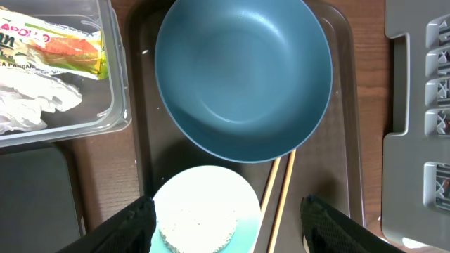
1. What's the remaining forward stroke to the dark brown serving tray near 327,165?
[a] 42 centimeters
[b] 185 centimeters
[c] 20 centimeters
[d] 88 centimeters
c
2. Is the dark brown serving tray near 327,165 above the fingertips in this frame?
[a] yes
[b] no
a
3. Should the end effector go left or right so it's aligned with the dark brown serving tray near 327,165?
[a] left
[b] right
b
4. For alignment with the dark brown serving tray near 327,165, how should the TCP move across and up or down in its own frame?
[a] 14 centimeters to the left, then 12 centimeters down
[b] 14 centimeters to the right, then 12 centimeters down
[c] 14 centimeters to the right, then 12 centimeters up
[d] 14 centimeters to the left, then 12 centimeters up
b
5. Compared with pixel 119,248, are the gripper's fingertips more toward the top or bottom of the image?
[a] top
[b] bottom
a
